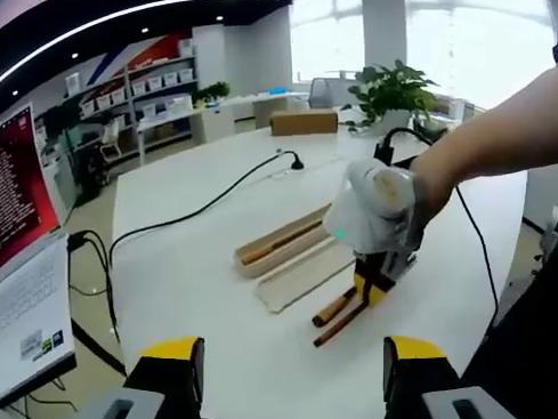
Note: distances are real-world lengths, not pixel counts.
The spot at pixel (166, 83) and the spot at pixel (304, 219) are 436.3 centimetres apart.
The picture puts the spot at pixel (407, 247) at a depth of 19.7 centimetres.
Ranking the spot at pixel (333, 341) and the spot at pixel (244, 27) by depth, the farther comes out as the spot at pixel (244, 27).
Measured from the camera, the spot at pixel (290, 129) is 102.2 centimetres away.
